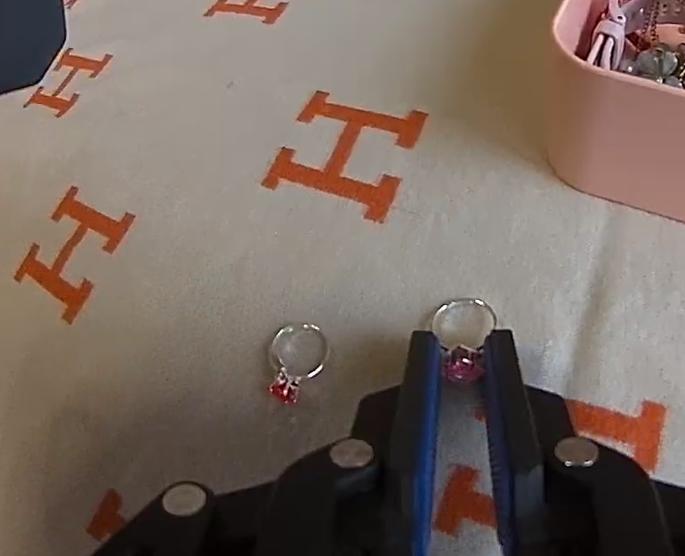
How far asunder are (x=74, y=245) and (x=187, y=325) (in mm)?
66

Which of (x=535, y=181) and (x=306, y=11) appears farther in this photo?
(x=306, y=11)

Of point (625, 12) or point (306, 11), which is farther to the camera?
point (306, 11)

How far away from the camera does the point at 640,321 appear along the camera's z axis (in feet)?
0.41

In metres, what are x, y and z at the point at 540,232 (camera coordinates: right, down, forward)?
(0.054, -0.012, 0.143)

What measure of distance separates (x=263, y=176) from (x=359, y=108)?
0.04 m

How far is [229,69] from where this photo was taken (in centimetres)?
21.2

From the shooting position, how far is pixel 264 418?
13.9 centimetres

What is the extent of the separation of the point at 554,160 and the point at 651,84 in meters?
0.05

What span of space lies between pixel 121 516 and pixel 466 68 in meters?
0.18

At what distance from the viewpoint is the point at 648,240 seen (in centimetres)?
13.3

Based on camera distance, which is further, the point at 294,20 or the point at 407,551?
the point at 294,20

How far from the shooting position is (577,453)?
0.254 feet

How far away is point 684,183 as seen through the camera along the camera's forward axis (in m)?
0.12

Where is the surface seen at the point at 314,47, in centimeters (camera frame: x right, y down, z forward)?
(-1.4, -9.1, 20.5)

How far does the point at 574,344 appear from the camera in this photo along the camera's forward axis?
0.13 metres

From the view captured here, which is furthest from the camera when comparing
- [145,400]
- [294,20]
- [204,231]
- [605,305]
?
[294,20]

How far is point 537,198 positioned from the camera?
148 millimetres

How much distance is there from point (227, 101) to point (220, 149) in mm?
25

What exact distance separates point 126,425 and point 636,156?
0.523 feet

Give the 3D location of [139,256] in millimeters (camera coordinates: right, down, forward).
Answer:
(-69, -5, 175)

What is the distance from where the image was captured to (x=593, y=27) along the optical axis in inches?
5.79

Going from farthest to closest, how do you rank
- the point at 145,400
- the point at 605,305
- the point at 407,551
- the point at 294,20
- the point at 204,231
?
the point at 294,20 > the point at 204,231 > the point at 145,400 > the point at 605,305 > the point at 407,551
